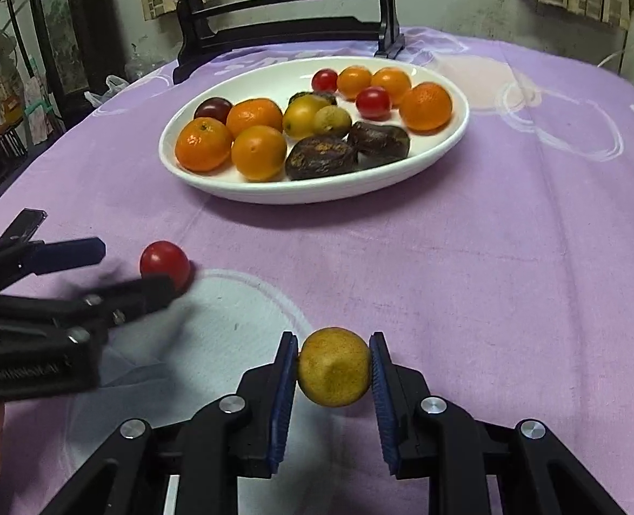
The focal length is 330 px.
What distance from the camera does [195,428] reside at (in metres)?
0.07

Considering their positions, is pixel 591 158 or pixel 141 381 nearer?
pixel 141 381

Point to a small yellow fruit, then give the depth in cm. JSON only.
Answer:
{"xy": [333, 367], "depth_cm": 10.2}

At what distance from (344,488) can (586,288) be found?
0.16m

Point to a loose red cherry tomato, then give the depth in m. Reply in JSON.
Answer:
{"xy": [164, 261], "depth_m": 0.167}

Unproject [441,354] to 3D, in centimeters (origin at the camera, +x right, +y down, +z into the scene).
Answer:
(5.6, 4.4, 13.9)

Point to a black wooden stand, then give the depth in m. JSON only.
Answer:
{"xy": [278, 24], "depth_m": 0.430}

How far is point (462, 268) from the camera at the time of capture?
167 millimetres

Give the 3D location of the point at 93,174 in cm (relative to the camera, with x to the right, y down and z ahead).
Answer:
(-24.8, -9.1, 30.0)

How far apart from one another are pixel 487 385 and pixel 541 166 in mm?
182

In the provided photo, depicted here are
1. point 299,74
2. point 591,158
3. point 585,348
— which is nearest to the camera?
point 585,348

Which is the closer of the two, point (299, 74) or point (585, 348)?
point (585, 348)

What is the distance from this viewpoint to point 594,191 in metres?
0.18

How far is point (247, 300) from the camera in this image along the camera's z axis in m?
0.17

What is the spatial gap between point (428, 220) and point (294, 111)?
0.408ft

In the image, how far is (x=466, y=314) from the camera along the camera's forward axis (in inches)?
5.87

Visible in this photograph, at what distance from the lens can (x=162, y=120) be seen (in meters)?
0.35

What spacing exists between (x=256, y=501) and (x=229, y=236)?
0.498 ft

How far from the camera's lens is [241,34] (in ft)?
1.49

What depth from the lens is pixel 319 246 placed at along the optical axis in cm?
19.0

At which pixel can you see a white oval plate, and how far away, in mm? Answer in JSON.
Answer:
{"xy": [439, 150], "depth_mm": 179}
